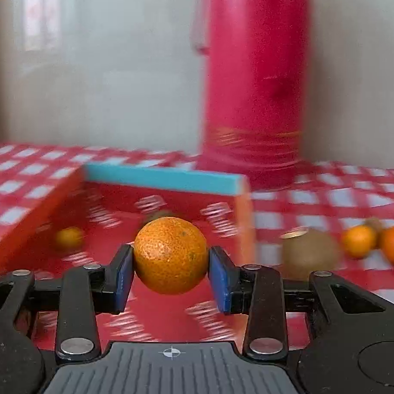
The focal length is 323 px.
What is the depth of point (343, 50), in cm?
45.2
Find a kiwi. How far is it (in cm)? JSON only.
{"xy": [309, 251], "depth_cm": 23.5}
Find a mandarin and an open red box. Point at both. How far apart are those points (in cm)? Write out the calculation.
Mandarin: at (170, 255), depth ~ 12.6 cm
Open red box: at (29, 222), depth ~ 23.6 cm
Offset in the image plane ~ 11.2 cm
Depth offset = 23.6 - 12.6 = 11.0 cm
Distance = sqrt(offset in the image plane**2 + depth offset**2) = sqrt(11.2**2 + 11.0**2) = 15.7 cm
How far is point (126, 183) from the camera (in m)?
0.331
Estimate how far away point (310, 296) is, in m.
0.088
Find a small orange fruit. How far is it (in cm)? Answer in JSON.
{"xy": [69, 237], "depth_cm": 27.5}
